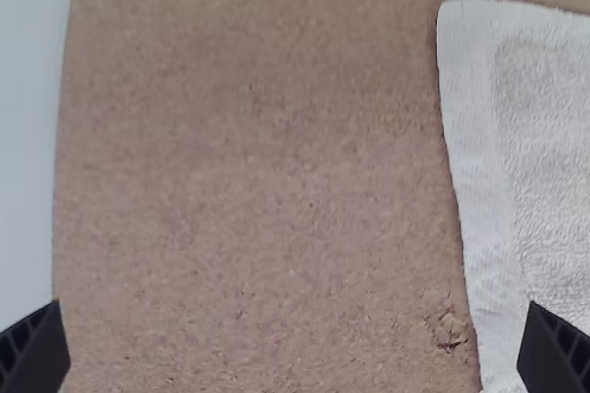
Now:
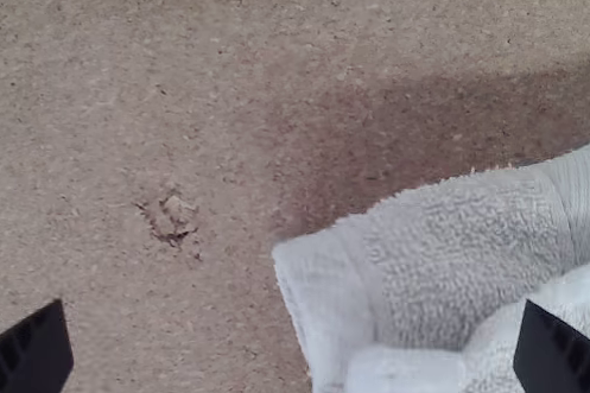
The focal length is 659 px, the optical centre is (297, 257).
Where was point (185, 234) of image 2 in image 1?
[458, 344]
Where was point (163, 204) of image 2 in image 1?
[440, 319]
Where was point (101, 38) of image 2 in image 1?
[393, 177]
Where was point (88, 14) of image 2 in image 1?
[381, 155]
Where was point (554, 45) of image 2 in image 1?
out of view
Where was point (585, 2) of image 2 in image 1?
out of view
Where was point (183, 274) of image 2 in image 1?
[454, 376]
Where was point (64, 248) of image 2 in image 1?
[355, 348]
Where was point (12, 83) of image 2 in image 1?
[311, 201]
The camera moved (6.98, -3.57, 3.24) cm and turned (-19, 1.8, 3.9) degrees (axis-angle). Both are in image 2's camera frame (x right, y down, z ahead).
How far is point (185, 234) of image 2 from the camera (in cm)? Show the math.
Match in image 1: (458, 344)
Lens distortion: small
Corrected for the turn = (458, 344) rotated by (19, -1.8, -3.9) degrees = (436, 113)
Shift in x = 436 - 185 = 251 px
Pixels from centre = 436 - 297 = 139 px
Depth = (focal length × move right - pixels from centre × move ahead) / shift = (659 × 6.98 - 139 × 3.24) / 251 = (4599.82 - 450.36) / 251 = 4149.46 / 251 = 16.5 cm
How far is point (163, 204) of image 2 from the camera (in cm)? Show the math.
Match in image 1: (440, 319)
Lens distortion: small
Corrected for the turn = (440, 319) rotated by (19, -1.8, -3.9) degrees = (418, 88)
Shift in x = 418 - 163 = 255 px
Pixels from centre = 418 - 297 = 121 px
Depth = (focal length × move right - pixels from centre × move ahead) / shift = (659 × 6.98 - 121 × 3.24) / 255 = (4599.82 - 392.04) / 255 = 4207.78 / 255 = 16.5 cm
